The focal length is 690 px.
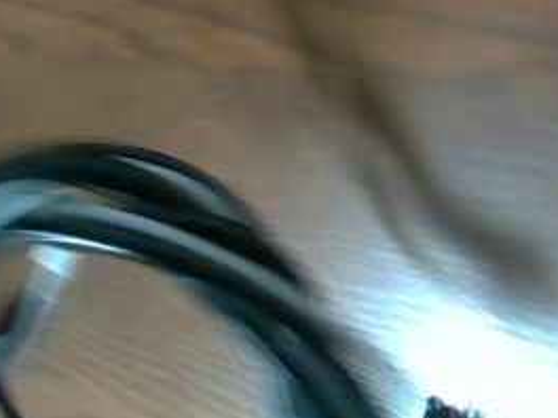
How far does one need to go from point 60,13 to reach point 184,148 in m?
0.094

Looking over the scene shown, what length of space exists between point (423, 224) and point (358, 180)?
29mm

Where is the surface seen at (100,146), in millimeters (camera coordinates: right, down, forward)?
(-85, -30, 320)

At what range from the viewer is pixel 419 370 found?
0.259 meters

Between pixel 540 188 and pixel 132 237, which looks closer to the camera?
pixel 132 237

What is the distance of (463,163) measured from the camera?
0.773 feet

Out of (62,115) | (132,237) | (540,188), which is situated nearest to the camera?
(132,237)

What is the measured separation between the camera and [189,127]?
0.291 meters

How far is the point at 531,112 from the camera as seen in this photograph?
0.728 ft

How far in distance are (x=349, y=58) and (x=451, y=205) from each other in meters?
0.063

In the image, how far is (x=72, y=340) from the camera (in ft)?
1.188

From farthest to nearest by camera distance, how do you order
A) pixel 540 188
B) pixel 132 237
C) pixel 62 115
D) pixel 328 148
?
pixel 62 115
pixel 328 148
pixel 540 188
pixel 132 237

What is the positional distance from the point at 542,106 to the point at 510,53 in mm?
19

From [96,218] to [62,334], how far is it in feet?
0.866

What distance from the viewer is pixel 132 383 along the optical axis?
344 millimetres

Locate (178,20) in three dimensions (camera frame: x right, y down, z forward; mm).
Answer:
(-42, -78, 283)

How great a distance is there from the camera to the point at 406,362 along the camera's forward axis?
26.1cm

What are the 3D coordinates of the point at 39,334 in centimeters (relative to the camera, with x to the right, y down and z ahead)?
(-13.7, 7.2, 37.7)

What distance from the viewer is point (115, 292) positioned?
0.337 meters

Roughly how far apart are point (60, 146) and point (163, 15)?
0.092 metres

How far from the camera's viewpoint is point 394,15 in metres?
0.237

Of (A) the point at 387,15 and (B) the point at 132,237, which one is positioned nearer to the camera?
(B) the point at 132,237
